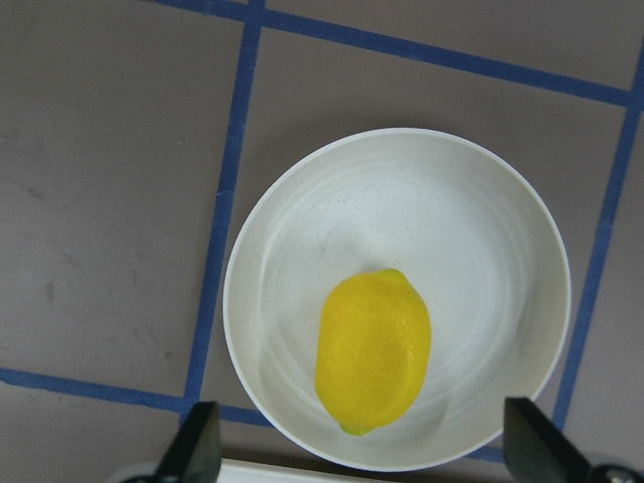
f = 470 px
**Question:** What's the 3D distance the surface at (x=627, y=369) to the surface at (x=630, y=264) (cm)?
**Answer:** 7.1 cm

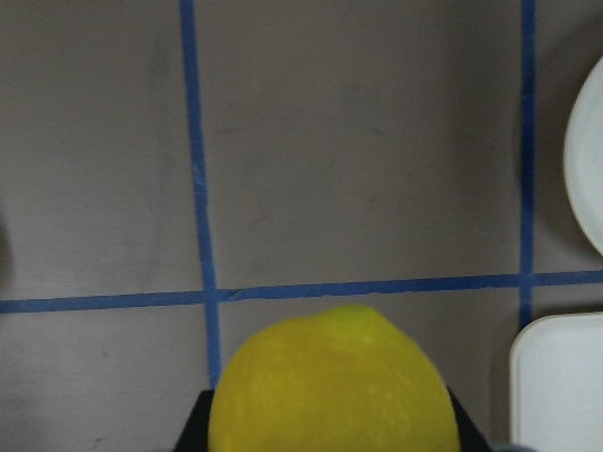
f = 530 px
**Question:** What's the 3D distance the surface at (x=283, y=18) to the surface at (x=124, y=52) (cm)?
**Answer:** 11.3 cm

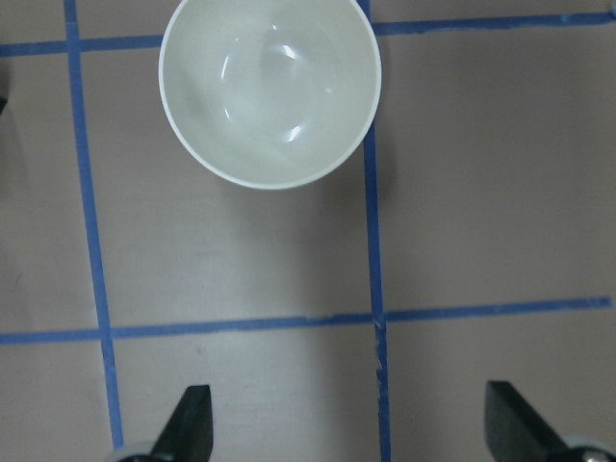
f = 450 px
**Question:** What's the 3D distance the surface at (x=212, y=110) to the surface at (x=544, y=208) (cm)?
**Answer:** 29.4 cm

